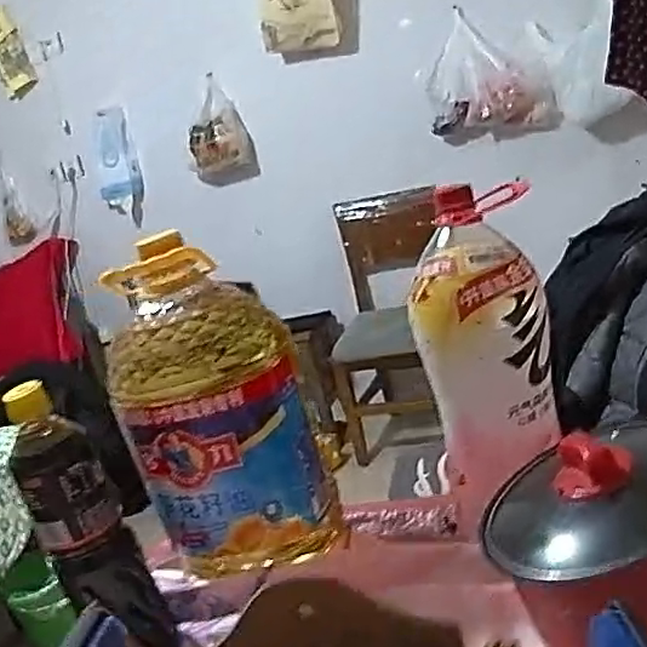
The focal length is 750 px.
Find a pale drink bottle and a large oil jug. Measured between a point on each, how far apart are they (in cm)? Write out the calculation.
Pale drink bottle: pixel (482, 344), depth ~ 53.3 cm
Large oil jug: pixel (219, 441), depth ~ 59.1 cm
Gap in the image plane ~ 21.3 cm
Depth gap = 59.1 - 53.3 = 5.8 cm
Distance = sqrt(gap in the image plane**2 + depth gap**2) = sqrt(21.3**2 + 5.8**2) = 22.1 cm
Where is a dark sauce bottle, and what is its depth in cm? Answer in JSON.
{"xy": [86, 526], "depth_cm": 56.3}
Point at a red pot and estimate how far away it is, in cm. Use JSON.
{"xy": [625, 538], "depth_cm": 40.3}
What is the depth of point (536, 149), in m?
2.316
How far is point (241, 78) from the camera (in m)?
2.388
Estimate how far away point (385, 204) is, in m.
2.480
